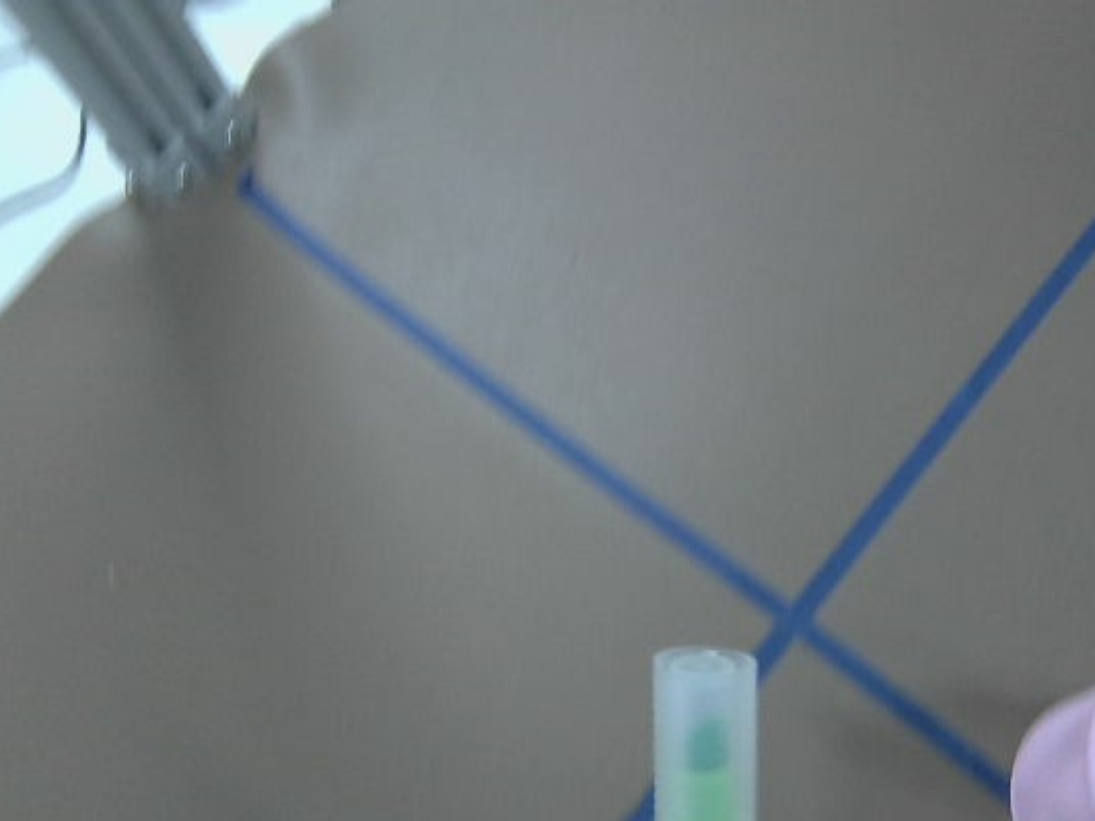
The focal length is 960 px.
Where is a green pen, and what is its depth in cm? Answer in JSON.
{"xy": [707, 698], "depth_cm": 15.9}
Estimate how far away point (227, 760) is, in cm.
42.7
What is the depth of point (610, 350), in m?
0.496
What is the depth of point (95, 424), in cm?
52.2
